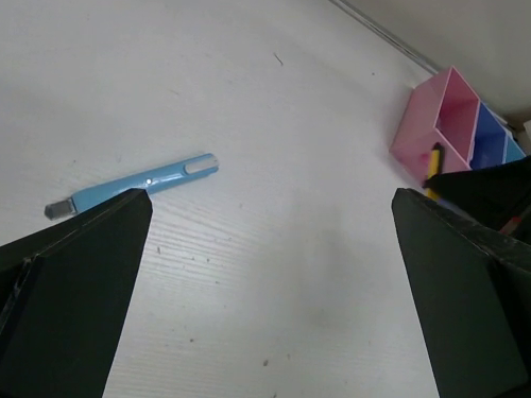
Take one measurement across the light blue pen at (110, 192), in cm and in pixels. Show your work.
Real size ≈ 13.9 cm
Opposite edges: (45, 211), (218, 162)
Size in pixels = sqrt((218 - 45)^2 + (211 - 162)^2) = 180 px
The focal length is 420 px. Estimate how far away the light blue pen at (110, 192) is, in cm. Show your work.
Distance from the camera = focal length * real size / size in pixels = 420 * 13.9 / 180 = 32.4 cm
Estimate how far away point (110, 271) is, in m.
0.118
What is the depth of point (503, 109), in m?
0.885
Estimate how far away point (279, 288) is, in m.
0.380
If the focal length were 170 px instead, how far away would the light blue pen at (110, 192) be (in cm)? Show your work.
Distance from the camera = focal length * real size / size in pixels = 170 * 13.9 / 180 = 13.1 cm
